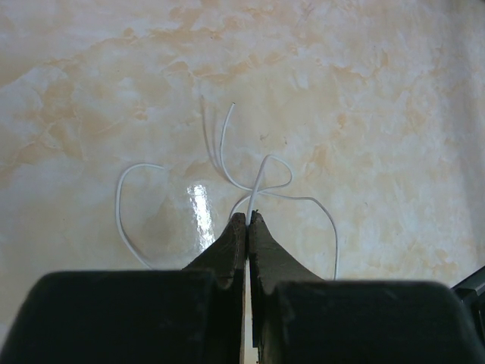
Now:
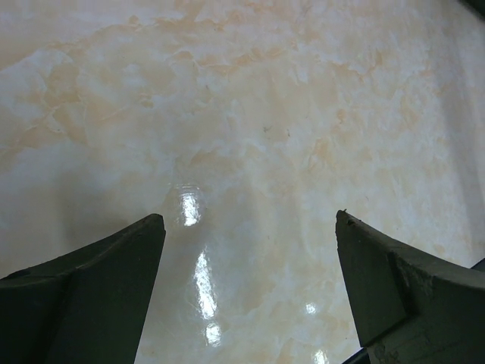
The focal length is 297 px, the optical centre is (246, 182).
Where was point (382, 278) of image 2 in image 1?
on the gripper
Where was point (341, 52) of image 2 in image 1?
[344, 55]
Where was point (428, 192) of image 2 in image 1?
[432, 197]
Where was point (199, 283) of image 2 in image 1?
hidden
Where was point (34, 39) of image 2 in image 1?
[30, 56]
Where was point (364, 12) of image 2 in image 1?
[370, 11]
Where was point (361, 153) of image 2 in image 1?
[362, 158]
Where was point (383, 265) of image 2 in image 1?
on the gripper
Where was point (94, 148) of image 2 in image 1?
[89, 162]
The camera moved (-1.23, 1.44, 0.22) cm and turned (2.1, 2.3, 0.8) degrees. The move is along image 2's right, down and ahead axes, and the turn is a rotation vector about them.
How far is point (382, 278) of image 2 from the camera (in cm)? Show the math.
Same point in image 1: it moves with the camera, so can't triangulate
Depth ≈ 9.3 cm
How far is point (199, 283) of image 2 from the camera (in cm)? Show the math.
Same point in image 1: hidden, so can't triangulate
Depth ≈ 18.3 cm
